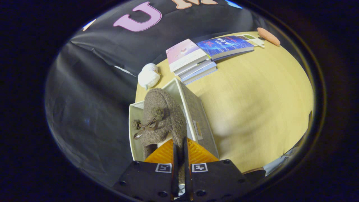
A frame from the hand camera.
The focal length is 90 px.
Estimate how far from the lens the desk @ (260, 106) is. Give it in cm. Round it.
~22 cm
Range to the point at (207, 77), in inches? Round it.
~14 in
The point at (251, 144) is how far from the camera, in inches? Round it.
~8 in
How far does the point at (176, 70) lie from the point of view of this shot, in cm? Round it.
~33 cm
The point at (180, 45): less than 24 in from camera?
Yes
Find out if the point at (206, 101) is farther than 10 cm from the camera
Yes
